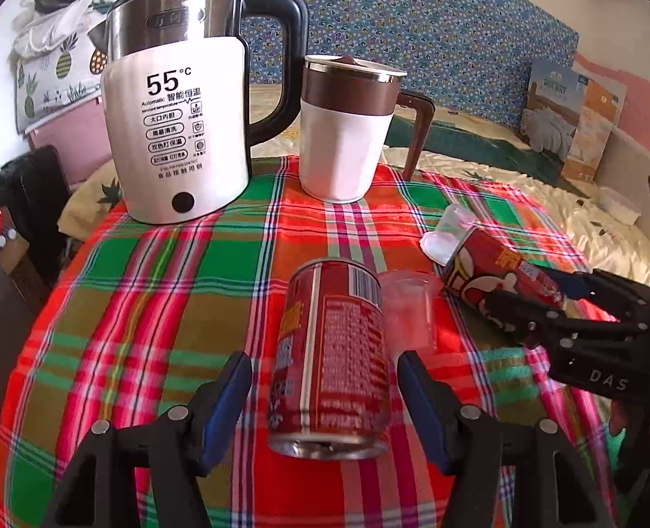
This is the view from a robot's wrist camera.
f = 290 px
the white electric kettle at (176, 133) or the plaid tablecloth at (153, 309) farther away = The white electric kettle.
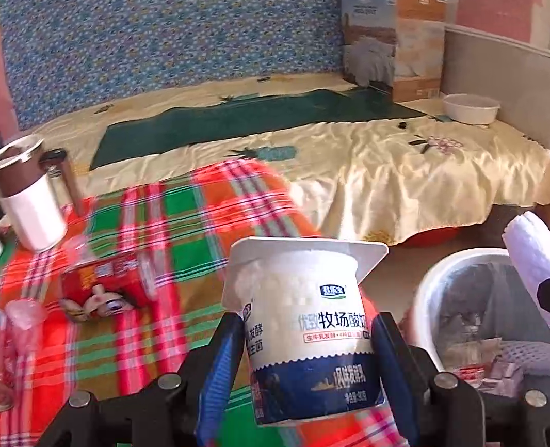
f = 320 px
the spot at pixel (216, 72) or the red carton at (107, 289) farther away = The spot at pixel (216, 72).
